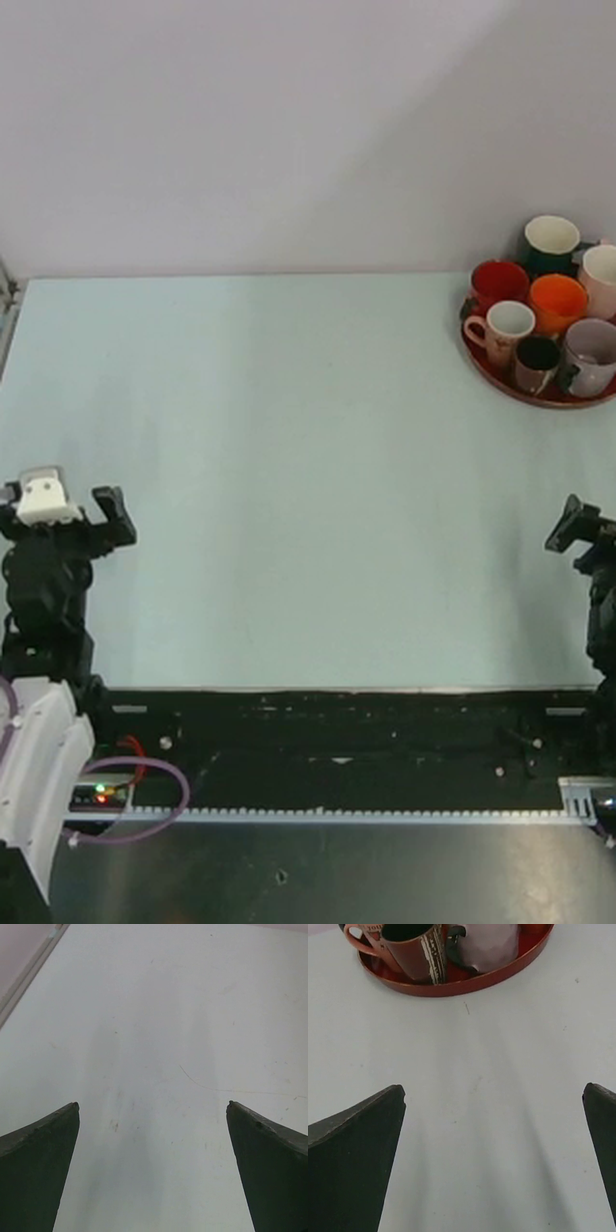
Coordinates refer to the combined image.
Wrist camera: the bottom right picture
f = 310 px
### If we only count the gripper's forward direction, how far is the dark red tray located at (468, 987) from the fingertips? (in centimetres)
21.6 centimetres.

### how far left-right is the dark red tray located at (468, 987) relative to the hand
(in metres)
0.025 metres to the left.

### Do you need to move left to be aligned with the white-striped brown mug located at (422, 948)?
Yep.

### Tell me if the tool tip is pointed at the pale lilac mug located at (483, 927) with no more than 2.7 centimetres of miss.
Nope.

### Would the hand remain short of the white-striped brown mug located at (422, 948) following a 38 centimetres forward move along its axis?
Nope.

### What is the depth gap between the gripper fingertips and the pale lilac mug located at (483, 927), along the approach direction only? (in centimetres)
25.1 centimetres.

